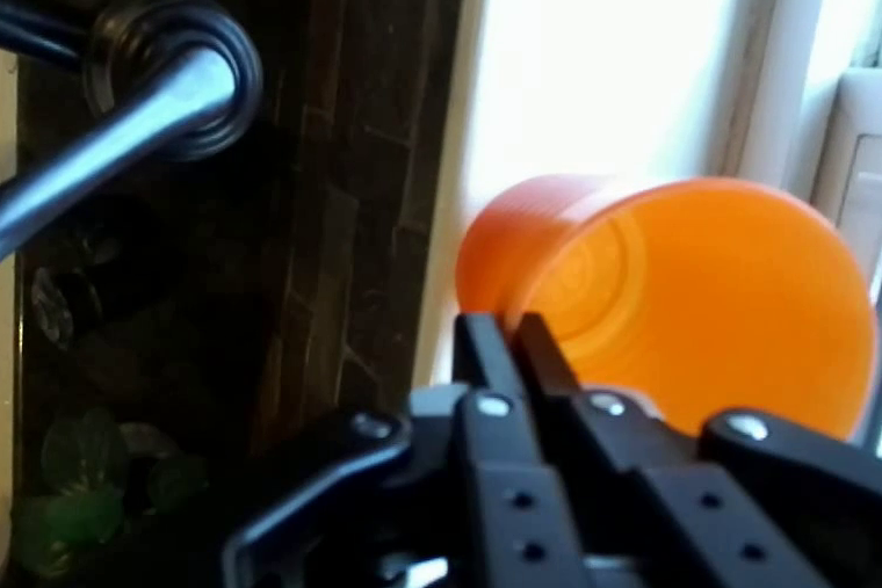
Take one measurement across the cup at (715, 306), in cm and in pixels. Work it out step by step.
Actual size ≈ 8.6 cm
Edge pixels: (456, 300), (874, 310)
Size in pixels = sqrt((874 - 456)^2 + (310 - 300)^2) = 418 px
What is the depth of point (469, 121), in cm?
23.8
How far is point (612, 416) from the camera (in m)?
0.12
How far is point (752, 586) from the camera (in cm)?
8.3
